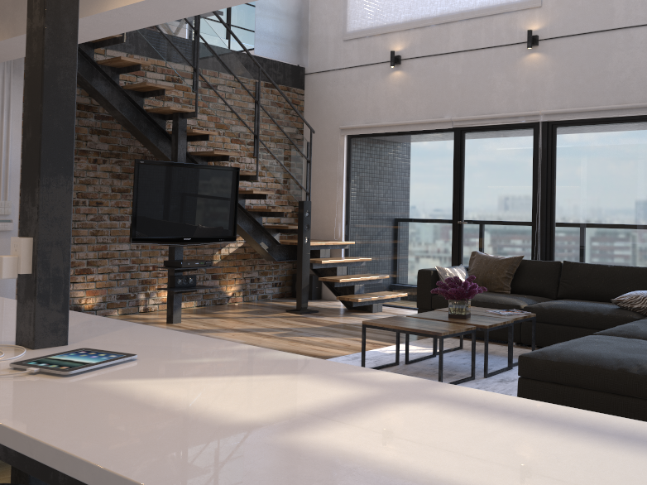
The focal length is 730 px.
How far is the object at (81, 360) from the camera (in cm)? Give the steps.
Endpoints: (10, 366), (136, 355)
Real size: about 30.5 cm
Apparent size = sqrt((136 - 10)^2 + (366 - 355)^2) = 126 px
Distance = focal length * real size / apparent size = 730 * 30.5 / 126 = 176.7 cm
